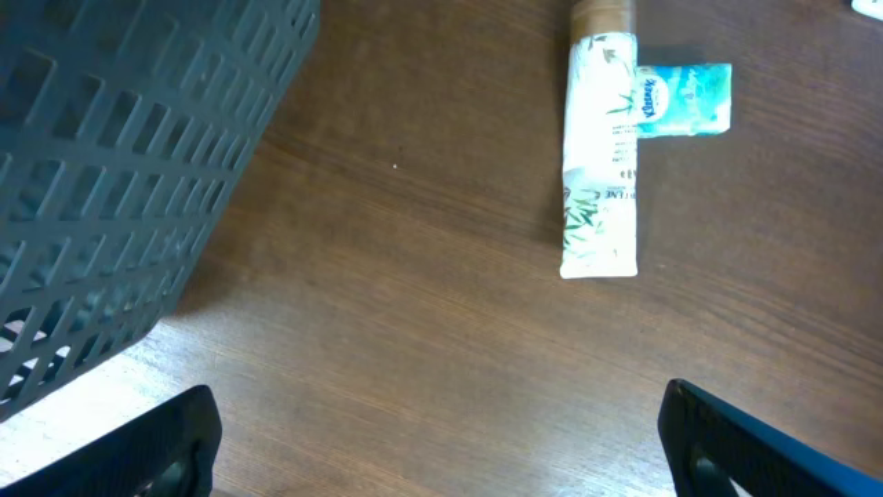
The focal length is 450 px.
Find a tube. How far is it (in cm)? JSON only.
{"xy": [599, 116], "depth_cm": 33.2}
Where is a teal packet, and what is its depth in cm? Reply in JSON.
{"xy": [682, 94], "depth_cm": 34.1}
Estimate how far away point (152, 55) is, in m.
0.195
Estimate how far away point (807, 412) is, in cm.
38.4
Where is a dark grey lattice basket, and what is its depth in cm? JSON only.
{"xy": [145, 82], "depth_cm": 19.9}
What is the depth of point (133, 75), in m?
0.189
